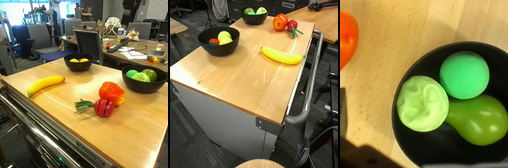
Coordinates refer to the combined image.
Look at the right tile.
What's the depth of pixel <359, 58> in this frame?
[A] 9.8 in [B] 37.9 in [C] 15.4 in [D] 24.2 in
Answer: C
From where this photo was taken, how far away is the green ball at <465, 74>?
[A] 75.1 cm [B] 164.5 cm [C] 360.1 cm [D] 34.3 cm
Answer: D
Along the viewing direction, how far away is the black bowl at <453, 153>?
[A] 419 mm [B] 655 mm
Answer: A
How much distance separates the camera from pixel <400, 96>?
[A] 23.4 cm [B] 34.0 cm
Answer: B
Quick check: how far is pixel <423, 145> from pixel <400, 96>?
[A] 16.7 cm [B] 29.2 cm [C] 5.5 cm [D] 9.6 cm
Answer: D
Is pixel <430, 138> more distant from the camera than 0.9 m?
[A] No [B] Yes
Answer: A
